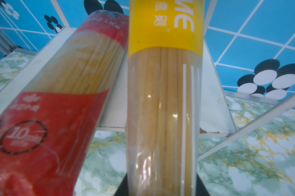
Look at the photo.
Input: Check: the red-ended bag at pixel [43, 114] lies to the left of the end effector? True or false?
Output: True.
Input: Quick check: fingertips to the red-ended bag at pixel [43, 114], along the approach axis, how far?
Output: 10 millimeters.
